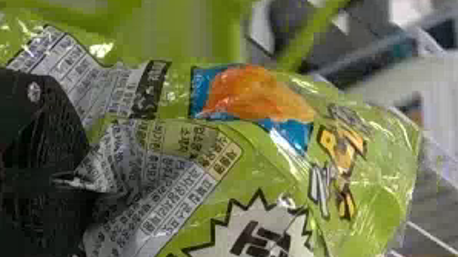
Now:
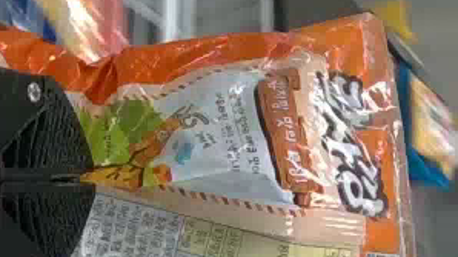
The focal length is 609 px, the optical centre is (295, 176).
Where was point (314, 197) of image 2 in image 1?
out of view
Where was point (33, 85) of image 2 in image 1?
on the gripper
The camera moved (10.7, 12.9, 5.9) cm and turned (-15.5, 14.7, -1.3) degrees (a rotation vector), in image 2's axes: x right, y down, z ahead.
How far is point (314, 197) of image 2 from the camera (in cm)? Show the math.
In image 1: out of view, so can't triangulate
Estimated depth ≈ 19.4 cm
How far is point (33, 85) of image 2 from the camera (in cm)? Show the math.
In image 1: it moves with the camera, so can't triangulate
Estimated depth ≈ 14.8 cm
